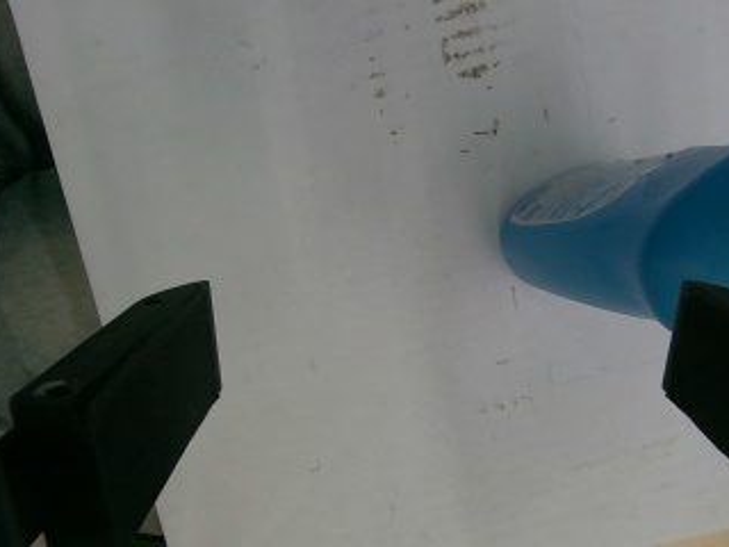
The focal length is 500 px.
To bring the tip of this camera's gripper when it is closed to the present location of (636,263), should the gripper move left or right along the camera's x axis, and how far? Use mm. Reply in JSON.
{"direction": "right", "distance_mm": 72}

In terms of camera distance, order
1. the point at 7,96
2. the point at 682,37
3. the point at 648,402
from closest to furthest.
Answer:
1. the point at 682,37
2. the point at 648,402
3. the point at 7,96

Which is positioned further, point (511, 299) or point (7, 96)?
point (7, 96)

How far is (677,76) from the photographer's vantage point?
272 millimetres

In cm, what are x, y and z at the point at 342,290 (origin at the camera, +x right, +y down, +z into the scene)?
(-1.2, 1.0, 28.8)

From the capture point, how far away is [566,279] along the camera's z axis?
0.21m

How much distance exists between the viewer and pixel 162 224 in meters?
0.28

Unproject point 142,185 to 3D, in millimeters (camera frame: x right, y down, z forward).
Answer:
(-122, -49, 281)

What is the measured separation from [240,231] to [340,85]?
0.10 meters

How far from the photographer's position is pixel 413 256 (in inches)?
11.23

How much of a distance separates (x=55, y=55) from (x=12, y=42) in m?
0.17

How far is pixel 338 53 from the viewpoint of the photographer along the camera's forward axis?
0.27 metres

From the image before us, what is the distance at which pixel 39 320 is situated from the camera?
1.247 feet

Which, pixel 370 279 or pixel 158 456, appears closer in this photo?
pixel 158 456

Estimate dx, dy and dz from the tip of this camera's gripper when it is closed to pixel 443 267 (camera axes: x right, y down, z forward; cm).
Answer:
(3.0, -1.0, 17.4)

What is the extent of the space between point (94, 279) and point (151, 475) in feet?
0.80

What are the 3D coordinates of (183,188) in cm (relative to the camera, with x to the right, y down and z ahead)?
(-10.0, -4.7, 28.1)

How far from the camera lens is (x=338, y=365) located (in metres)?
0.29

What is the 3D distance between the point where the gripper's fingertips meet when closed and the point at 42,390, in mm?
74

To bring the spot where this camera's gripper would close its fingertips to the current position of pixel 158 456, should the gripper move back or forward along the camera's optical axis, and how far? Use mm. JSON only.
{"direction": "back", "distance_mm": 34}

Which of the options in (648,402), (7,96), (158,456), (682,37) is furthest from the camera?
(7,96)

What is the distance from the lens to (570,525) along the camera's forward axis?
1.004 ft

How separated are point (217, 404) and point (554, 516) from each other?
0.22 metres

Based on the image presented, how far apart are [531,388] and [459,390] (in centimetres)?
4.5

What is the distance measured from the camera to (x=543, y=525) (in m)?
0.31

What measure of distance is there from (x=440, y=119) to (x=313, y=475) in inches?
8.75
